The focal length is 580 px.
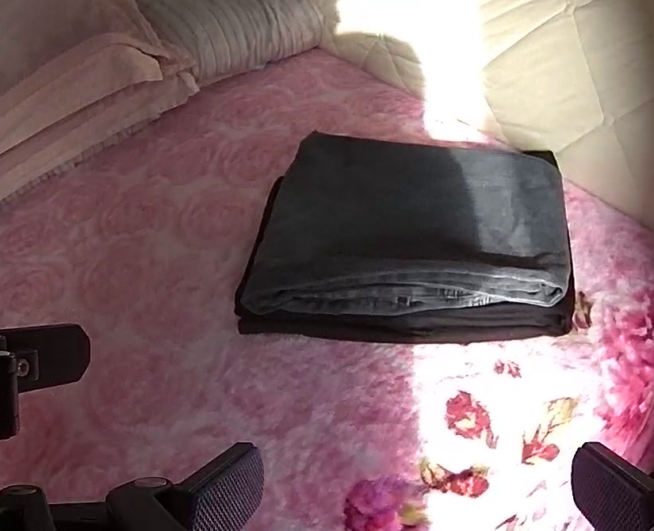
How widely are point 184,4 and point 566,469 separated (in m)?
1.056

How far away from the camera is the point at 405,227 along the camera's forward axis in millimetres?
627

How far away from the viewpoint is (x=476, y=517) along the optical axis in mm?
454

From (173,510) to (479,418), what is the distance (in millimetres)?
456

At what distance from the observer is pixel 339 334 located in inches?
23.90

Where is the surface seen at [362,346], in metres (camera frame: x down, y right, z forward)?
(0.082, 0.036, 0.595)

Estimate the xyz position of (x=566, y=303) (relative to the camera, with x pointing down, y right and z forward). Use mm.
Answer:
(35, 232, 539)

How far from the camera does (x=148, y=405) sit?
601 mm

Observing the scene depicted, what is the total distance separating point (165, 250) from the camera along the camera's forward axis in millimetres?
780

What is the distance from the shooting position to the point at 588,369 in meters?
0.517

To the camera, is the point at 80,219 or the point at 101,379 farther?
the point at 80,219

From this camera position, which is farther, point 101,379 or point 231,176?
point 231,176

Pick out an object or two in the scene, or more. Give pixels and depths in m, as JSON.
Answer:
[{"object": "pink rose-patterned bedspread", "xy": [112, 267], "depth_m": 0.775}, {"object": "black folded garment", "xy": [399, 325], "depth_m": 0.580}]

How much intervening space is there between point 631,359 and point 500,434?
0.160 metres

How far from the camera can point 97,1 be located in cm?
89.5

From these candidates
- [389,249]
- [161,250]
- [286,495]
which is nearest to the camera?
[286,495]

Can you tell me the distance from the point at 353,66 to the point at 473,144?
0.362 metres

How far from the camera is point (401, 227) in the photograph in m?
0.628
